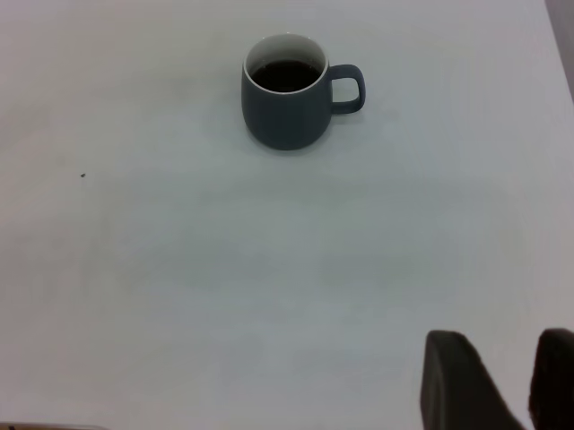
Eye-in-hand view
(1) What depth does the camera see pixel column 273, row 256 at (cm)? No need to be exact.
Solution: 54 centimeters
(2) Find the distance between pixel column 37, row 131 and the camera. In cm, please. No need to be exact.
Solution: 61 centimeters
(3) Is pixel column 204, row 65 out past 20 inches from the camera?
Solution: yes
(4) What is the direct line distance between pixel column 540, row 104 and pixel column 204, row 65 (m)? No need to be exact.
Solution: 0.40 meters
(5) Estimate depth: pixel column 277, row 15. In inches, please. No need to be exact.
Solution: 28 inches
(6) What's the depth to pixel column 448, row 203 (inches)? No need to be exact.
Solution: 22 inches
